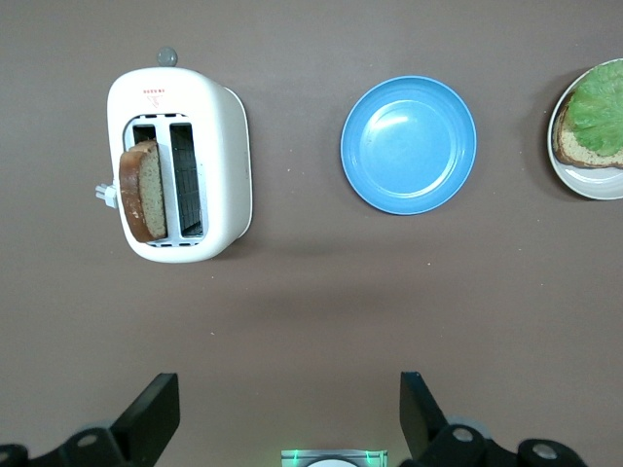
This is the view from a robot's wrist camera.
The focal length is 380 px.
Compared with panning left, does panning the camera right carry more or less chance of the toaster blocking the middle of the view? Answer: less
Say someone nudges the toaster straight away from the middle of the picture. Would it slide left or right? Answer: left
